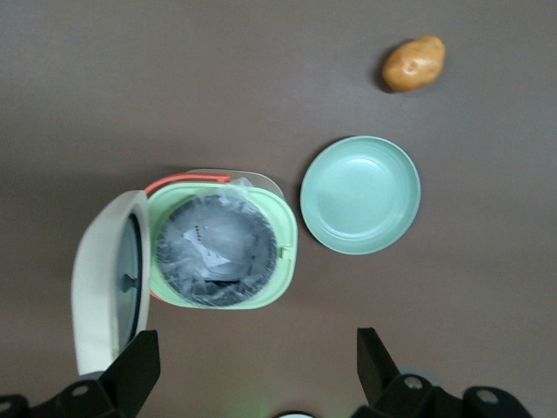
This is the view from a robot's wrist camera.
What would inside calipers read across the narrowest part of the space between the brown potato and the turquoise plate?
7.2 cm.
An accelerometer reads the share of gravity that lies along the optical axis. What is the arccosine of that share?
16 degrees.
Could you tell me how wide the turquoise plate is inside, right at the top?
18.8 cm.
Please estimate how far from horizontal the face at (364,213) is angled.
1 degree.
